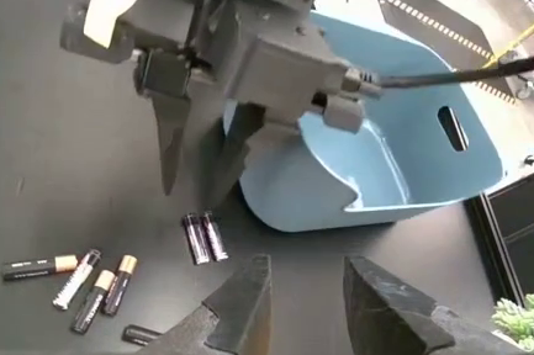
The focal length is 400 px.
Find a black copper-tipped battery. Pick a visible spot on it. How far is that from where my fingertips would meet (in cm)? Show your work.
Where the fingertips would meet: at (305, 273), depth ≈ 10.9 cm
Black copper-tipped battery: at (128, 263), depth ≈ 28.8 cm
Forward = object depth - fingertip depth = 28.8 - 10.9 = 17.9 cm
Right of the fingertips ≈ -10.9 cm
Down from the fingertips ≈ 2.4 cm
Straight-line distance = √(forward² + right² + down²) = √(17.9² + (-10.9)² + 2.4²) = 21.1 cm
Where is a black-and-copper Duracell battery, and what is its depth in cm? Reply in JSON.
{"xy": [41, 268], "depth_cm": 26.0}
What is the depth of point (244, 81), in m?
0.179
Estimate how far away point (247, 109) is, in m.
0.264
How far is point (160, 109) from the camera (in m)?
0.222
